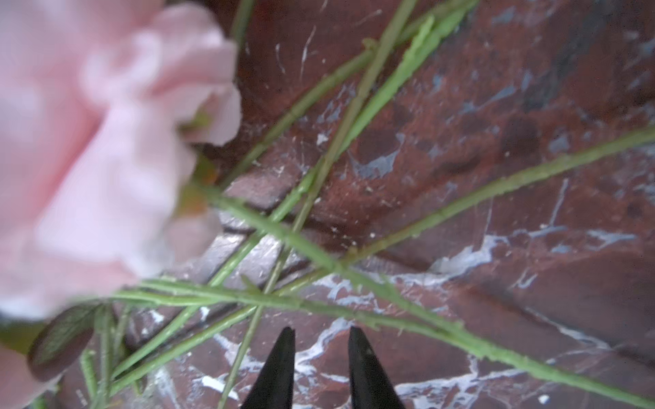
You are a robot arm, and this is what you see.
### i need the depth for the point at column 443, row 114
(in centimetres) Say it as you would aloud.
Nine centimetres

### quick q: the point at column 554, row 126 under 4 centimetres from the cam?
No

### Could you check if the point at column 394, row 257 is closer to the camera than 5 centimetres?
No

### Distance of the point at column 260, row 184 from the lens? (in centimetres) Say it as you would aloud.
Ten centimetres

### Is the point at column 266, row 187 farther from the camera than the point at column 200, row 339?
No

